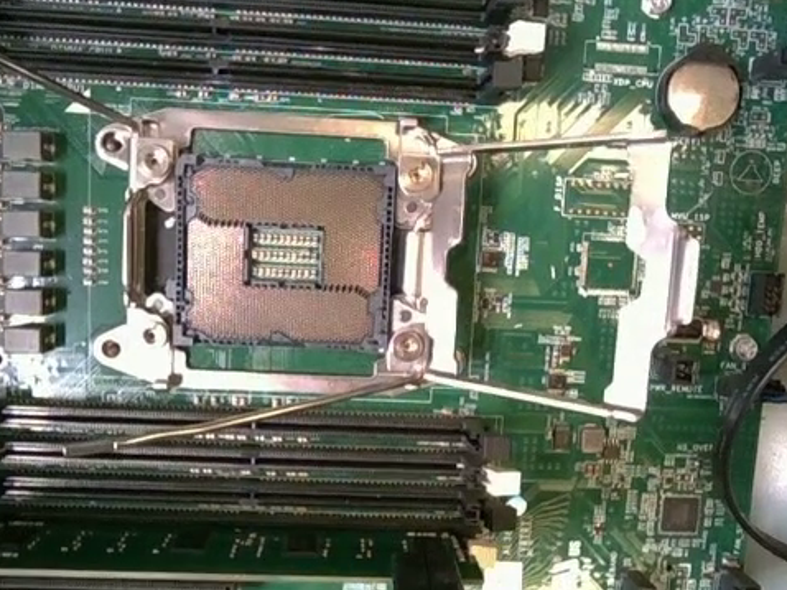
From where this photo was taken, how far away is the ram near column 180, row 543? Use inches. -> 6.8 in
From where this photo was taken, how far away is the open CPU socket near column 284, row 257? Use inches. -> 7.1 in
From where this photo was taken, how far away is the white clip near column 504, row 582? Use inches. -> 7.7 in
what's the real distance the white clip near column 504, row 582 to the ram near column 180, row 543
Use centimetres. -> 9.6 cm
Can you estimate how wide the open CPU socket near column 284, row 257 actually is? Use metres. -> 0.086 m
